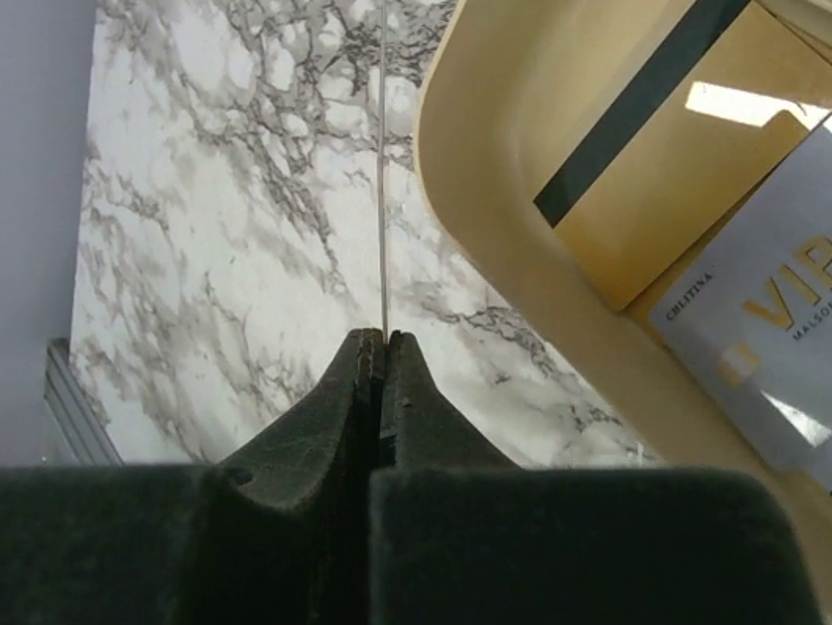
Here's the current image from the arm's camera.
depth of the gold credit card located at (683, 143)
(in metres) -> 0.186 metres.
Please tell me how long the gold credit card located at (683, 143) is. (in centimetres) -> 8.4 centimetres.
